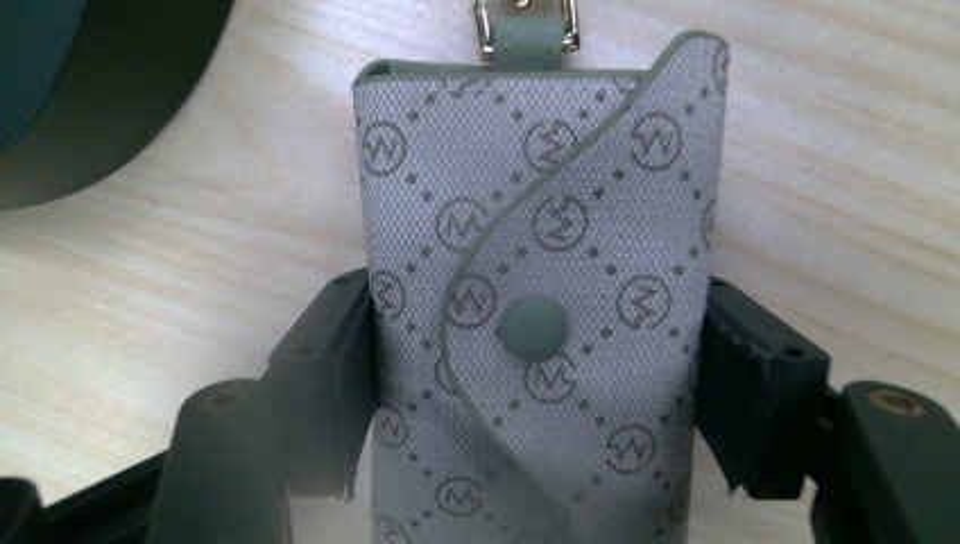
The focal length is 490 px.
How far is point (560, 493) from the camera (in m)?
0.073
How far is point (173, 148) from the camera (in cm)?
10.7
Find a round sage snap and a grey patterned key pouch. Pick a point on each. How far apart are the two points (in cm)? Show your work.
Round sage snap: at (530, 329), depth ≈ 7.2 cm
Grey patterned key pouch: at (537, 173), depth ≈ 7.1 cm
Difference in the image plane ≈ 2.3 cm
Depth difference = 7.2 - 7.1 = 0.1 cm
Straight-line distance = √(difference in the image plane² + depth difference²) = √(2.3² + 0.1²) = 2.3 cm
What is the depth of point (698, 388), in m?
0.080
